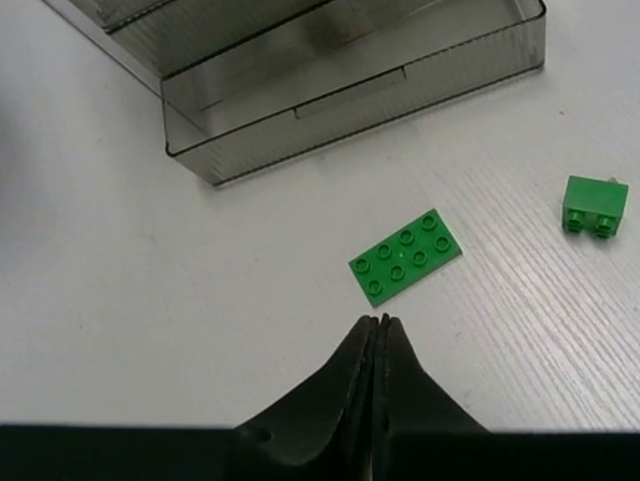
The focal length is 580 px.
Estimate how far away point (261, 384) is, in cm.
36.0
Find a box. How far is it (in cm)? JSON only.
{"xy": [345, 37], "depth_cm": 41.3}
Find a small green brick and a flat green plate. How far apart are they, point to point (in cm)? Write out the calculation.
Small green brick: at (596, 204), depth ≈ 31.0 cm
Flat green plate: at (406, 255), depth ≈ 35.3 cm
Offset across the image ≈ 10.5 cm
Depth offset = 35.3 − 31.0 = 4.3 cm
Total distance = √(offset across the image² + depth offset²) = √(10.5² + 4.3²) = 11.3 cm
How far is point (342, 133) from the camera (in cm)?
38.0
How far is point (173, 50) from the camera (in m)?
0.349
